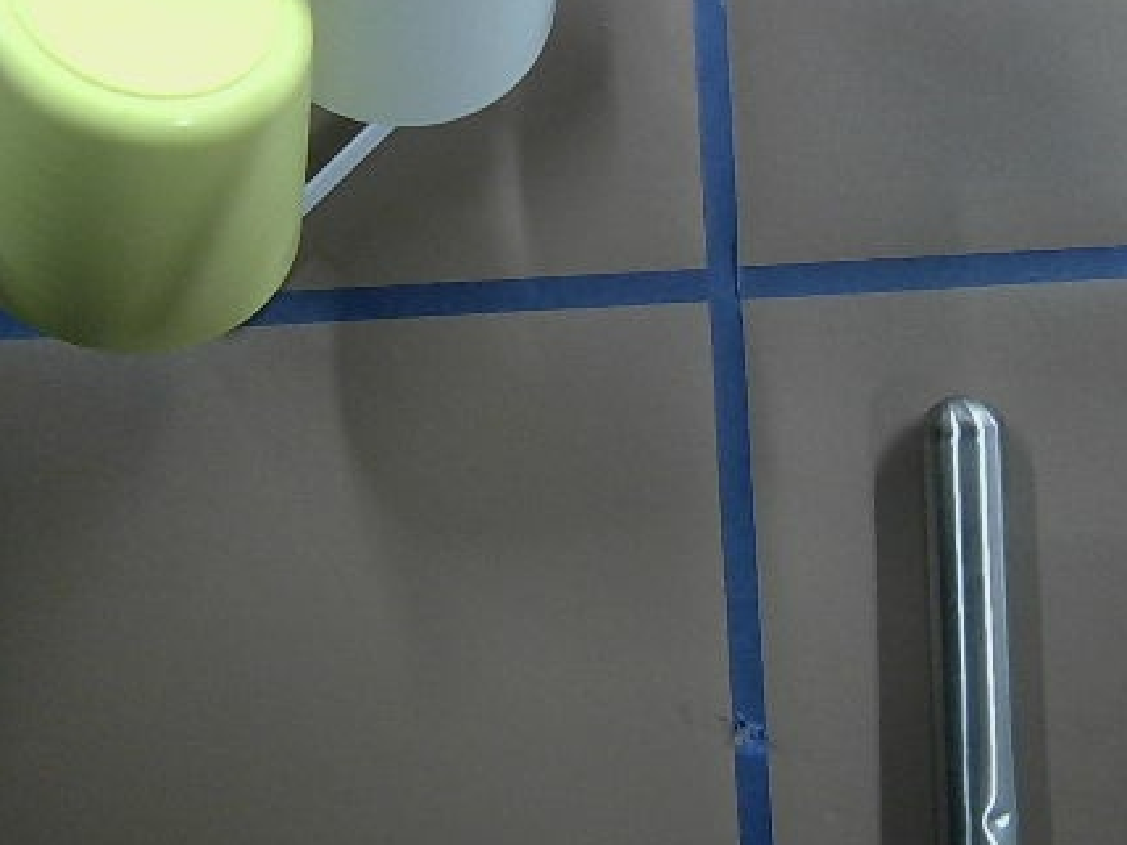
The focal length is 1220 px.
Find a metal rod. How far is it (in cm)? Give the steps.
Pixel: (967, 480)
Opposite edges: (945, 709), (1011, 706)
Apparent size = sqrt((1011 - 945)^2 + (709 - 706)^2) = 66 px
Physical size: about 1.9 cm
Distance = focal length * physical size / apparent size = 1220 * 1.9 / 66 = 35.1 cm
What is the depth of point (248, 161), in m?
0.228
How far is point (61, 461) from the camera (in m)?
0.360
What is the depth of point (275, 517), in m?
0.361
